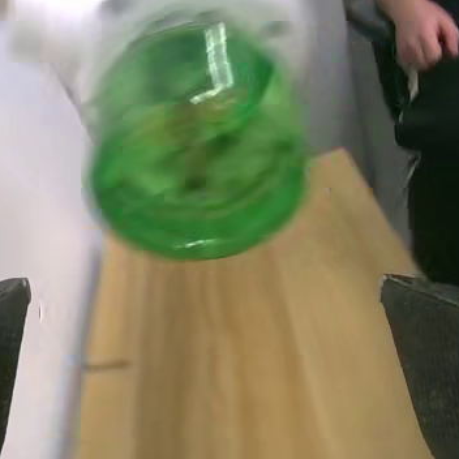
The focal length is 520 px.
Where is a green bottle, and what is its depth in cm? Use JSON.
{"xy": [197, 172], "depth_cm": 10.4}
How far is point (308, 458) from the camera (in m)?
0.323
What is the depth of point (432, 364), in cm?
8.4
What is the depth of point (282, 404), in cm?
36.1
